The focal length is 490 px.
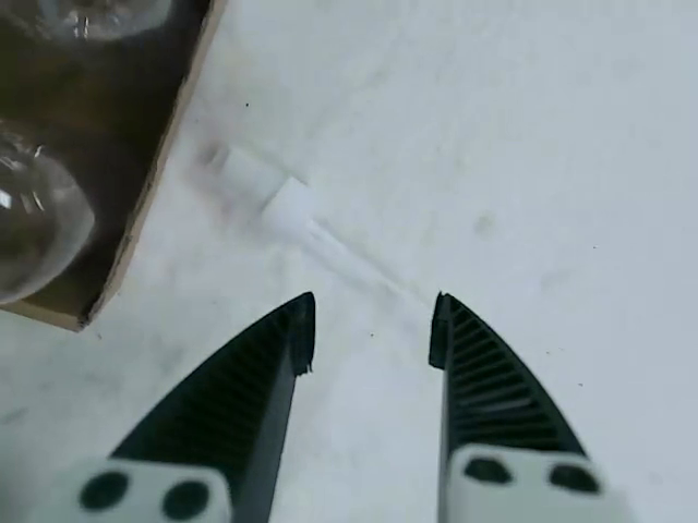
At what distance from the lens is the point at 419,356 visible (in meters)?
0.230

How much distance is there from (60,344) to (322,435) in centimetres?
11.6

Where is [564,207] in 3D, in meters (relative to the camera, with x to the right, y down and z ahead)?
(0.098, -0.026, 0.235)

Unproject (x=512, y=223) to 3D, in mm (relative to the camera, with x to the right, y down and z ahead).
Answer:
(72, -18, 230)

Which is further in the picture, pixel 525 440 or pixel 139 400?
pixel 139 400

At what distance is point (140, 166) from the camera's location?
0.616ft

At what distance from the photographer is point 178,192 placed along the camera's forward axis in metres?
0.198

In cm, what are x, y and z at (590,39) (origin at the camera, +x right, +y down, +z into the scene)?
(10.6, -10.2, 22.6)

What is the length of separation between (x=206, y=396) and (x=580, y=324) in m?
0.204

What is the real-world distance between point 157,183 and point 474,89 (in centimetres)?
14.0

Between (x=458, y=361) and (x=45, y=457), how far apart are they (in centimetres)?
18.3

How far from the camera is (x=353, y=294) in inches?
8.65

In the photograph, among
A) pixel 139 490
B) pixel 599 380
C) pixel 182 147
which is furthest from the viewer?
pixel 599 380

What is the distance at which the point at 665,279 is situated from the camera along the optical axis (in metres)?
0.252

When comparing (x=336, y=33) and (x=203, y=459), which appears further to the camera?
(x=336, y=33)

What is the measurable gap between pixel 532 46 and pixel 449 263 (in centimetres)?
10.3

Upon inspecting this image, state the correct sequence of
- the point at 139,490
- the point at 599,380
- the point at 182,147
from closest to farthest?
the point at 139,490 → the point at 182,147 → the point at 599,380

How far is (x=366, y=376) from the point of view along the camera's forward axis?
22.6cm

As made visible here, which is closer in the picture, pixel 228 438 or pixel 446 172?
pixel 228 438

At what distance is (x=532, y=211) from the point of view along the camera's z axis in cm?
23.2

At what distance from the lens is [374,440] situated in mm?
230

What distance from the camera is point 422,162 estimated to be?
218mm

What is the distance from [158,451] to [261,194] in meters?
0.136
